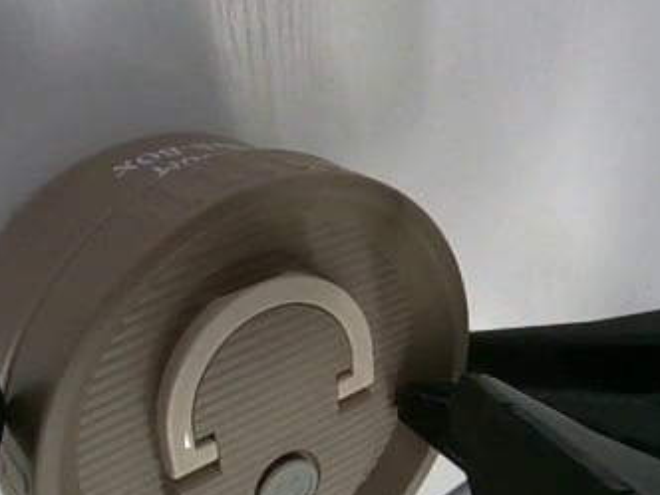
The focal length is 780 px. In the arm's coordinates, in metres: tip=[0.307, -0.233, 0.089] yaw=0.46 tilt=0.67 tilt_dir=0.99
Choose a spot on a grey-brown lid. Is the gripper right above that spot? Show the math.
Grey-brown lid: pixel (201, 317)
Where the gripper would land: (210, 369)
Gap right in the picture ≈ 0.000 m
Gap up in the picture ≈ 0.011 m
Picture right, in the arm's axes = (cos(yaw), sin(yaw)) = (cos(0.46), sin(0.46)) = (0.896, 0.444)
Picture up, in the arm's axes = (-sin(yaw), cos(yaw)) = (-0.444, 0.896)
Move = gap right * picture right + gap up * picture up = 0.000 * (0.896, 0.444) + 0.011 * (-0.444, 0.896) = (-0.005, 0.010) m
Goal = tip + move = (0.307, -0.233) + (-0.005, 0.010) = (0.302, -0.223) m
Distance to move = sqrt((-0.005)^2 + 0.010^2) = 0.011 m
Lined up (within 0.02 m)? 0.011 < 0.02, so yes
